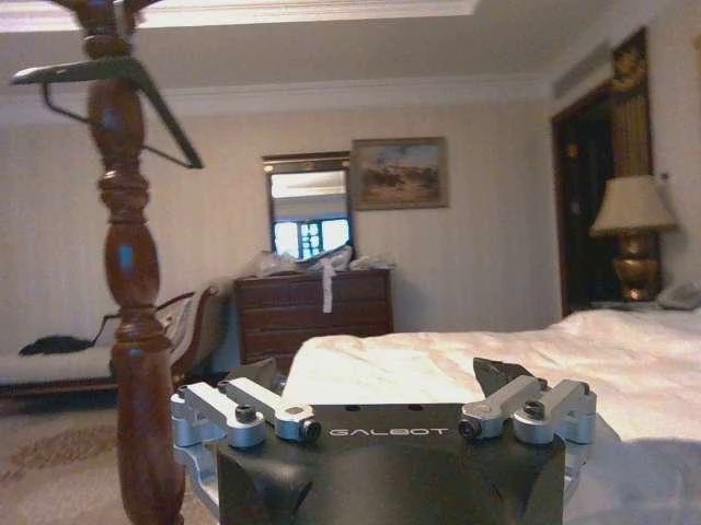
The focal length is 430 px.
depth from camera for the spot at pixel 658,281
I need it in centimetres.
261.1 centimetres
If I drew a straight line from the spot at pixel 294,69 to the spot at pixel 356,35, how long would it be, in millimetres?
665 millimetres
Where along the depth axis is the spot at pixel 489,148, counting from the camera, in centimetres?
383.2 centimetres
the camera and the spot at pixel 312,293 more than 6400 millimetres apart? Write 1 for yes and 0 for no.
0
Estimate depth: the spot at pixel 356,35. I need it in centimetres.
298.8 centimetres
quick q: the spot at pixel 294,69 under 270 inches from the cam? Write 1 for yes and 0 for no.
1
